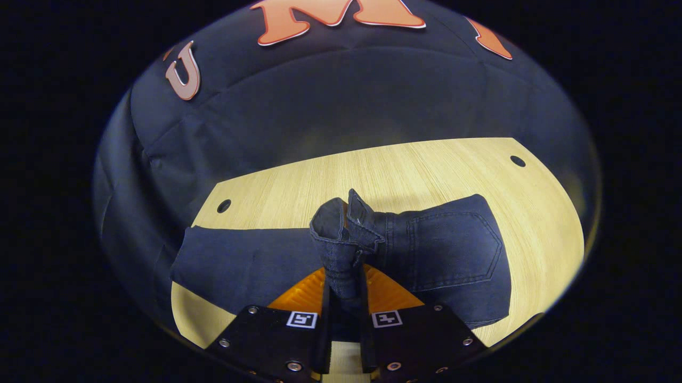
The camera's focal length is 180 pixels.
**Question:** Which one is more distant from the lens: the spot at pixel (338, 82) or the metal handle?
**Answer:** Metal handle not found.

